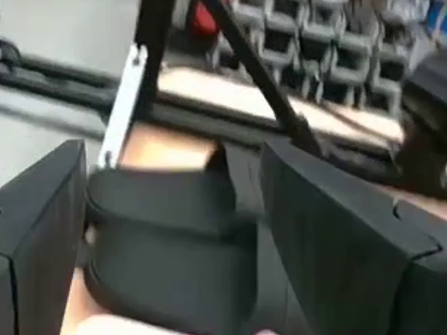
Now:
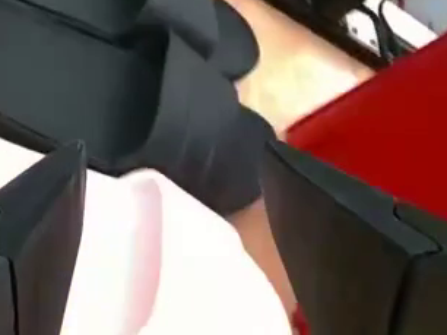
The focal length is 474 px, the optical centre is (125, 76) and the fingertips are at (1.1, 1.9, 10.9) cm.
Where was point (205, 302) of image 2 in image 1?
out of view
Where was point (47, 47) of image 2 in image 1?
[171, 255]
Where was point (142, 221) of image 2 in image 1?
out of view
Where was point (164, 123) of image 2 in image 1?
[265, 292]
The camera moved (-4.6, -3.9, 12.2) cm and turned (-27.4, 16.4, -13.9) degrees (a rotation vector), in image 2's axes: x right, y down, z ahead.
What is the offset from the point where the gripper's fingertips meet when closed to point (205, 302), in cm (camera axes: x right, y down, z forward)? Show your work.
In image 1: out of view, so can't triangulate
Depth by eye ≈ 22.3 cm
Right of the camera = (x - centre x) * depth / focal length = (205 - 125) * 22.3 / 474 = 3.8 cm
Down from the camera = (y - centre y) * depth / focal length = (302 - 76) * 22.3 / 474 = 10.6 cm
Offset = (right, down, depth) - fingertips = (3.8, 10.6, 22.3) - (1.1, 1.9, 10.9) = (2.7, 8.7, 11.4) cm
Between the fingers? no
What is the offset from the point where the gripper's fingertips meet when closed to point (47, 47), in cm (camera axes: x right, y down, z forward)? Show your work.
In image 1: (171, 255)
Lens distortion: small
With the camera's turn undone = (171, 255) rotated by (27.4, -16.4, 13.9) degrees = (18, 11)
Parallax in y = 11 - 47 = -36 px
Pixels from centre = 11 - 76 = -65 px
Depth = (focal length * move down - pixels from centre * move ahead) / parallax = (474 * (-3.9) - (-65) * 12.2) / (-36) = (-1848.6 - (-793)) / (-36) = -1055.6 / (-36) = 29.3 cm
Right of the camera = (x - centre x) * depth / focal length = (47 - 125) * 29.3 / 474 = -4.8 cm
Down from the camera = (y - centre y) * depth / focal length = (47 - 76) * 29.3 / 474 = -1.8 cm
Offset = (right, down, depth) - fingertips = (-4.8, -1.8, 29.3) - (1.1, 1.9, 10.9) = (-5.9, -3.7, 18.4) cm
Between the fingers? no
